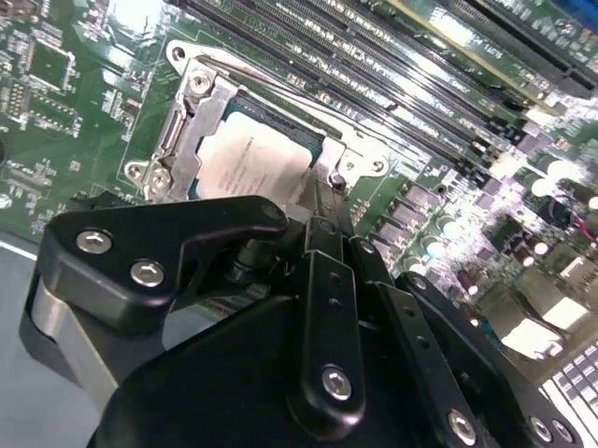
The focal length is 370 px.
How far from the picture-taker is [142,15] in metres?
0.141

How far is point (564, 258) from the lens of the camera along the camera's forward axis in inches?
6.86

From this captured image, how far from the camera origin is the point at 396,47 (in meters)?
0.143

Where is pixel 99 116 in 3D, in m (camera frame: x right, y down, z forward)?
(-0.086, -0.046, 0.159)

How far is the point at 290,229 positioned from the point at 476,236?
0.357 feet

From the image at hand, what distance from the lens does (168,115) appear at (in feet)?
0.505

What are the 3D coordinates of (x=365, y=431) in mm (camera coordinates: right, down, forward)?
(12, 38, 66)

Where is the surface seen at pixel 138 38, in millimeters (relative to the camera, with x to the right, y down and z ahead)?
(-63, -72, 145)

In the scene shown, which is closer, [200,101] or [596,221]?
[200,101]

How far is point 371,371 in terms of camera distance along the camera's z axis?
82 millimetres

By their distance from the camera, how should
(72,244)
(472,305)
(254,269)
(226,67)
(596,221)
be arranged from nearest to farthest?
(72,244) → (254,269) → (226,67) → (596,221) → (472,305)

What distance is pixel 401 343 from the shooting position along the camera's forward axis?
0.085 m

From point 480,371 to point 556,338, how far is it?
10.3cm

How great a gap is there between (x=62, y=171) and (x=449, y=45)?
0.582 feet

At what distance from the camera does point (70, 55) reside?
0.487ft

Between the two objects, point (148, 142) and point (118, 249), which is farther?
point (148, 142)

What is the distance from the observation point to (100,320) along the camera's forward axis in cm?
7.0

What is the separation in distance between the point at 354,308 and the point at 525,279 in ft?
0.466

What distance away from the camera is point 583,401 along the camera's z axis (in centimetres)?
15.7

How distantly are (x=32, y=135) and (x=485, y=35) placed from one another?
0.641 feet

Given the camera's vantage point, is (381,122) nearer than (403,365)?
No

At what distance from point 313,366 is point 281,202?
4.27 inches

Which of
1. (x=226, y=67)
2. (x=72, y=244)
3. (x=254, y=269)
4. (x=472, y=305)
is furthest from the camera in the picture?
(x=472, y=305)
